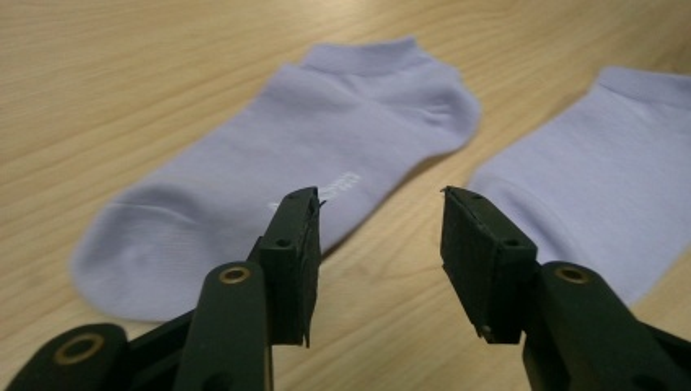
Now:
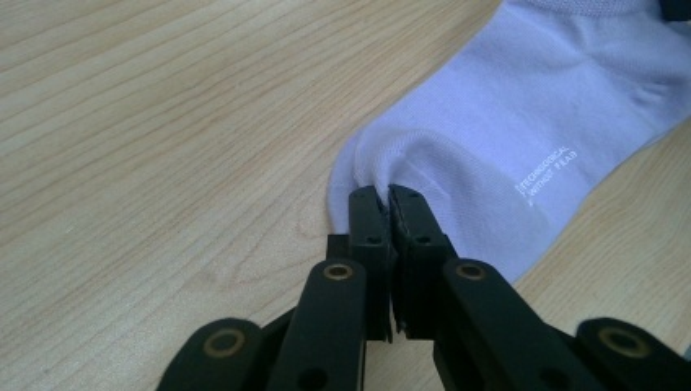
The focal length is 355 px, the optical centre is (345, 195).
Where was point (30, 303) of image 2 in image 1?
hidden
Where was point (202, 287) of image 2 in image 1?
[358, 277]
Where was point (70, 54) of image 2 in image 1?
[256, 87]
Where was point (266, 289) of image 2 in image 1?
[409, 285]
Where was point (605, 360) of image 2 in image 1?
on the gripper
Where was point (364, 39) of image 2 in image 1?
[484, 89]
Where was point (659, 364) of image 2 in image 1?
on the gripper
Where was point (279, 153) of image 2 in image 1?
[417, 176]
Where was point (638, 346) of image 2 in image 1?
on the gripper
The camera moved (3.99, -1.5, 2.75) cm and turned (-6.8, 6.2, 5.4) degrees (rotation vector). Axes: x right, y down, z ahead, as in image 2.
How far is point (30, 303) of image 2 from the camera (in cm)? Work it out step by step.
In image 1: hidden, so can't triangulate
Depth by eye ≈ 11.1 cm
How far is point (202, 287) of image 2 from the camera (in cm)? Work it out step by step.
In image 1: (358, 277)
Lens distortion: small
Without the rotation = (358, 277) rotated by (6.8, -6.2, -5.4) degrees = (325, 234)
Disparity in x = 325 − 202 = 123 px
Pixels from centre = 325 − 345 = -20 px
Depth = (focal length × move right − pixels from centre × move ahead) ÷ disparity = (355 × 3.99 − (-20) × 2.75) ÷ 123 = (1416.45 − (-55)) ÷ 123 = 1471.45 ÷ 123 = 12.0 cm
